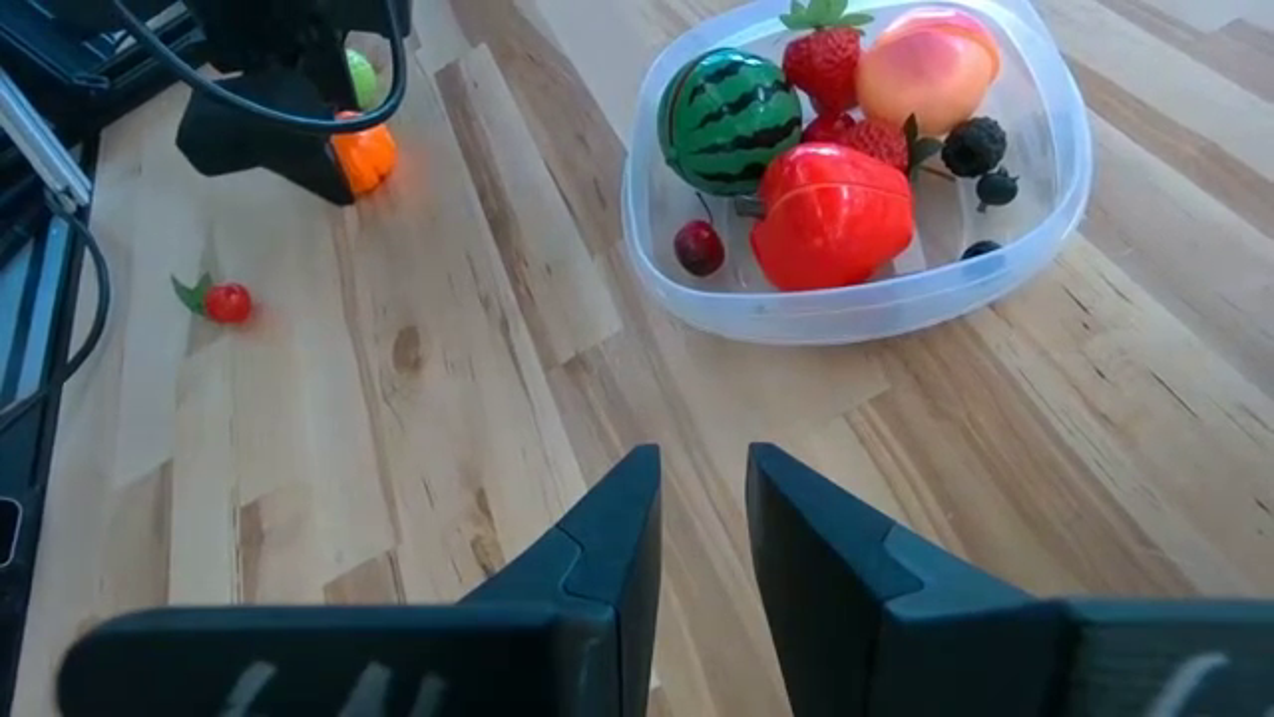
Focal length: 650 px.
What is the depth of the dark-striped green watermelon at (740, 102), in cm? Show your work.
Actual span ~ 6.5 cm
Edge pixels: (678, 174), (775, 64)
Span in the image = sqrt((775 - 678)**2 + (174 - 64)**2) = 147 px
Depth = focal length * actual span / span in the image = 650 * 6.5 / 147 = 28.7 cm
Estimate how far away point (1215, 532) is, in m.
0.201
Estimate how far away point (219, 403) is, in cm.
38.0
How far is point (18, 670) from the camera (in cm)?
33.6
